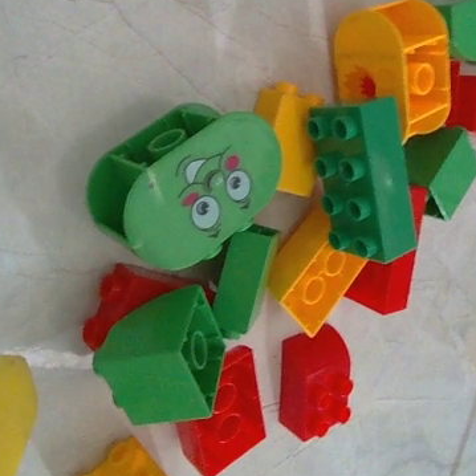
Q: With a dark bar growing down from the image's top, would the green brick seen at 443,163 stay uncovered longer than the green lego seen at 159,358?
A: no
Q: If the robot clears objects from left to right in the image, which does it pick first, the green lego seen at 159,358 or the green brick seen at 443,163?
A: the green lego
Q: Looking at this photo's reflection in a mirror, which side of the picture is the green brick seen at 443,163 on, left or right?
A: left
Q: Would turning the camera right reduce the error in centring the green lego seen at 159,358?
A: no
